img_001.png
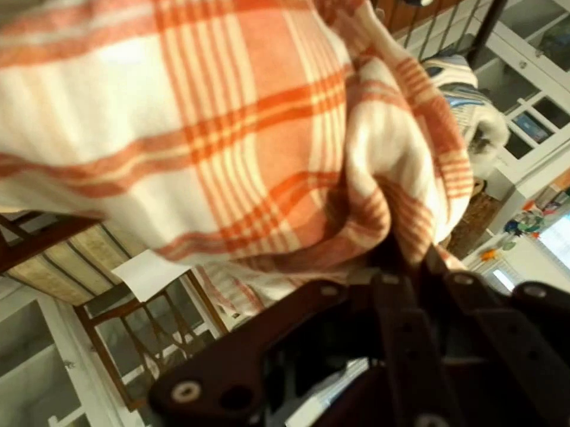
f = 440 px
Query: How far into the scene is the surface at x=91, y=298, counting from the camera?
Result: Depth: 1690mm.
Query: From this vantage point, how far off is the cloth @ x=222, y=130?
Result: 124mm or so.
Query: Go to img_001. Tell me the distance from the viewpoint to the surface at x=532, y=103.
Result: Close to 2175mm.
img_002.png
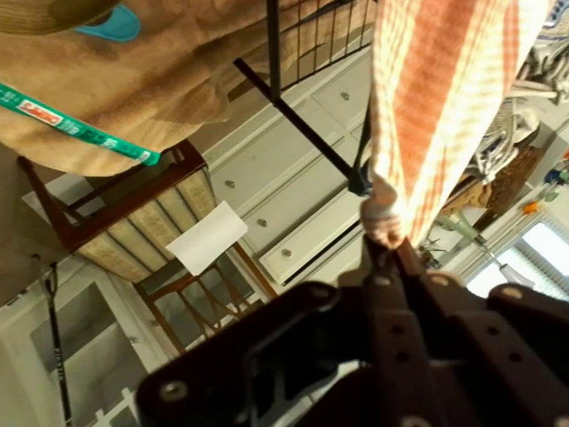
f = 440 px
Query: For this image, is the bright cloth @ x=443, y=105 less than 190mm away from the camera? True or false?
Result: true
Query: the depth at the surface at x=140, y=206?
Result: I'd estimate 1414mm.
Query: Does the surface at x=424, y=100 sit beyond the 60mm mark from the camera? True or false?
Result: true
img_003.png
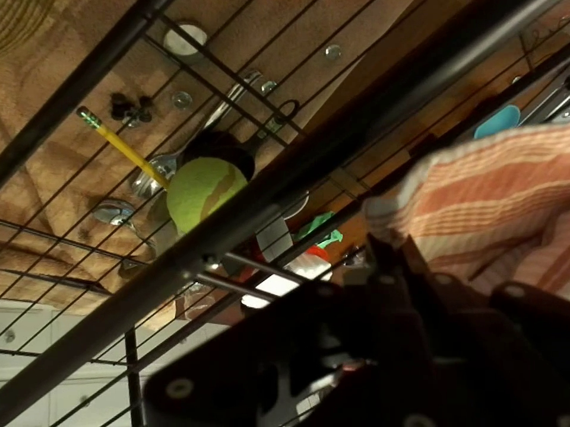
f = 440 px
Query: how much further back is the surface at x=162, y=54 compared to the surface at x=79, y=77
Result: The surface at x=162, y=54 sits 144mm further back.
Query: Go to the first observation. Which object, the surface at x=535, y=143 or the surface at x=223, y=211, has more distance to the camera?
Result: The surface at x=535, y=143 is more distant.
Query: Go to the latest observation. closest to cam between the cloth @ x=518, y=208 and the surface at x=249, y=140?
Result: The cloth @ x=518, y=208.
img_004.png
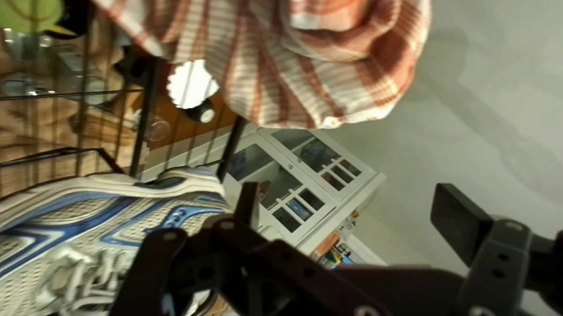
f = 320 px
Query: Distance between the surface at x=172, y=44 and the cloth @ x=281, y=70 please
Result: Around 82mm, point to point.
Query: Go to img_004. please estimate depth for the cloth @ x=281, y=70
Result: Depth: 247mm.
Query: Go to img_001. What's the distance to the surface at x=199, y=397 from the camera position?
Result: Depth: 84mm.
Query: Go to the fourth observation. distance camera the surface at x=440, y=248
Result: Close to 2580mm.
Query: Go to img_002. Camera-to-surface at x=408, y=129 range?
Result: The camera is 152mm from the surface at x=408, y=129.
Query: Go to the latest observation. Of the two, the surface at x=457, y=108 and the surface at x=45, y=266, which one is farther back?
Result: The surface at x=457, y=108.
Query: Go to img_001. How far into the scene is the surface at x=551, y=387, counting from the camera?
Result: Its depth is about 73mm.
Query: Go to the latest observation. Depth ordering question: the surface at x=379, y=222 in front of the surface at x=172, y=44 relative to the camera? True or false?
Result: false
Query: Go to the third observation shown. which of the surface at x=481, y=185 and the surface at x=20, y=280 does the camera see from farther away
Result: Probably the surface at x=20, y=280.
